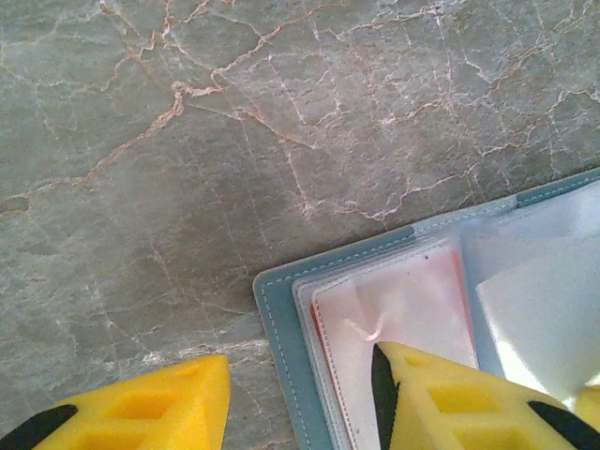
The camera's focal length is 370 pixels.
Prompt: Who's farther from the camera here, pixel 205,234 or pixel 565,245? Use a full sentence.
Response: Of pixel 205,234 and pixel 565,245, the more remote from the camera is pixel 565,245.

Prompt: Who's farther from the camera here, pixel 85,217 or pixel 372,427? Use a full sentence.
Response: Of pixel 85,217 and pixel 372,427, the more remote from the camera is pixel 372,427.

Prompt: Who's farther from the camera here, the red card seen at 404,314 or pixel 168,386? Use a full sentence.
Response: Of the red card seen at 404,314 and pixel 168,386, the more remote from the camera is the red card seen at 404,314.

